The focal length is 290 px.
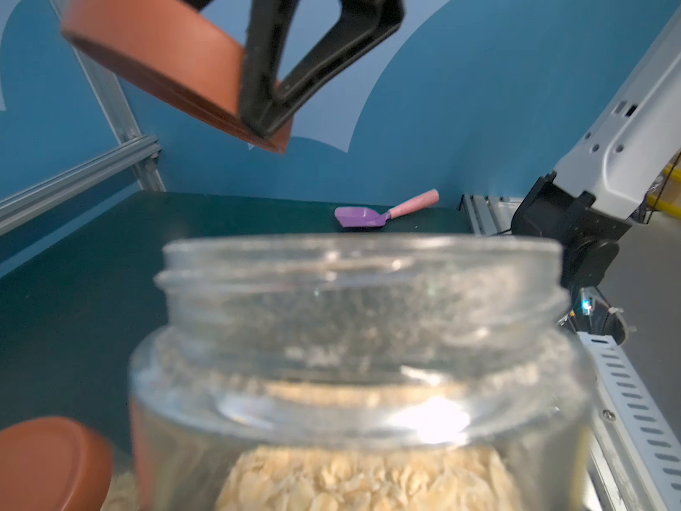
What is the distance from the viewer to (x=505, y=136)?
525 mm

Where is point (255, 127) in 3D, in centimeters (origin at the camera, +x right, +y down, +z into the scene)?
(-3.2, -4.5, 11.3)

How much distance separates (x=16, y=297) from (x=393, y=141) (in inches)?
23.62

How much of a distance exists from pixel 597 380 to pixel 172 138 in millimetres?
790

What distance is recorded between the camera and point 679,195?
19.77 inches

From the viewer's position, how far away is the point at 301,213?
0.553 metres

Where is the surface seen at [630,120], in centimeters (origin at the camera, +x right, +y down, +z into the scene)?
(22.8, -9.9, 22.1)

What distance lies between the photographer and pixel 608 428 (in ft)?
0.799

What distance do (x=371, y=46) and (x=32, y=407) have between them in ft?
1.305

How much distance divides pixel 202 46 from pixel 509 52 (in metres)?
0.531

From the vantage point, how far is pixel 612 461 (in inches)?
8.77

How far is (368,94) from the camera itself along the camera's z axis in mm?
519

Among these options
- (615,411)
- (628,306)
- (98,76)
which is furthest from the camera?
(98,76)

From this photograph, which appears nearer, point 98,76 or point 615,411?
point 615,411

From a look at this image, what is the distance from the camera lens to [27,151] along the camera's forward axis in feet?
1.591

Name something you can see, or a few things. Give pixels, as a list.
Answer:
- oatmeal (367, 483)

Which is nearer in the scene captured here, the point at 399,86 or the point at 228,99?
the point at 228,99

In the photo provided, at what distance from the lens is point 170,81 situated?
102 mm
